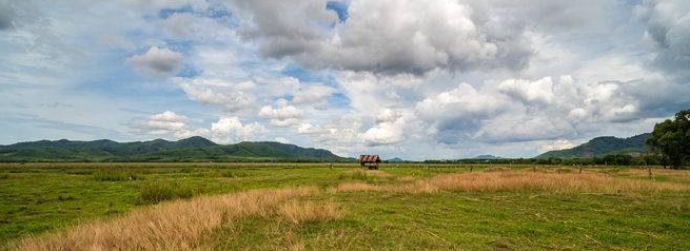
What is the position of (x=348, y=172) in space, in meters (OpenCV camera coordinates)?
(0.41, 5.64, 35.08)

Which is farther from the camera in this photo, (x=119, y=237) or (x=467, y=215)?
(x=467, y=215)

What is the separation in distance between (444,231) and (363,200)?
21.3ft

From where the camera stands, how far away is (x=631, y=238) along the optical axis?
6722mm

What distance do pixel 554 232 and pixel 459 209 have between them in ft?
12.8

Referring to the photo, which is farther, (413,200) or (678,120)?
(678,120)

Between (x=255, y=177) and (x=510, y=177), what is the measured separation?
25.8 meters

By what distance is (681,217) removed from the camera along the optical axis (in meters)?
9.22

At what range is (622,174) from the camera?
117 ft

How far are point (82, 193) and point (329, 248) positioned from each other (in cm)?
2041

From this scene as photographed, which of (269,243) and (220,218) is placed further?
(220,218)

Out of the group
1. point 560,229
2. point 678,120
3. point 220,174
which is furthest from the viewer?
point 678,120

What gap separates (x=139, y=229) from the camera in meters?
7.46

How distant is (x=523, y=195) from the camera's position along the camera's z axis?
14903 millimetres

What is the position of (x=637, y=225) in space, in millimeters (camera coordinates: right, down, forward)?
(8267, 2826, 8087)

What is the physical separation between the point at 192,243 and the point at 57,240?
2.66 metres

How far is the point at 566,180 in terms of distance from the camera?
18868 millimetres

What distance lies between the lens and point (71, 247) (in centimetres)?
607

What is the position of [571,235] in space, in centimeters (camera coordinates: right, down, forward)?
(558, 273, 710)

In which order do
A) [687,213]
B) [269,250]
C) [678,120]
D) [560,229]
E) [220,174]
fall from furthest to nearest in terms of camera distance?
[678,120] > [220,174] > [687,213] > [560,229] > [269,250]

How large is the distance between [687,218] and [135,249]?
15.2 meters

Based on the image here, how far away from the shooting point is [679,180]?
23.7 meters

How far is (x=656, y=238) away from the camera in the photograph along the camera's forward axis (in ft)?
22.1
